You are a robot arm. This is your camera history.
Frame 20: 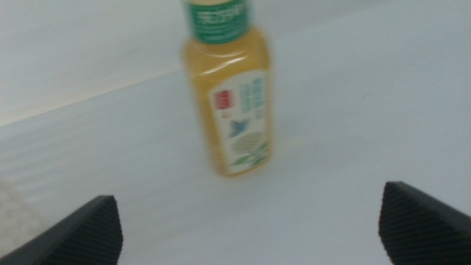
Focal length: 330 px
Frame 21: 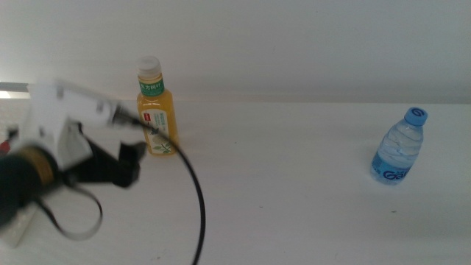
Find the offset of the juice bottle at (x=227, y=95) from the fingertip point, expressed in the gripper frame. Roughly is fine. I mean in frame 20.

1 cm left, 1 cm up and 13 cm forward.

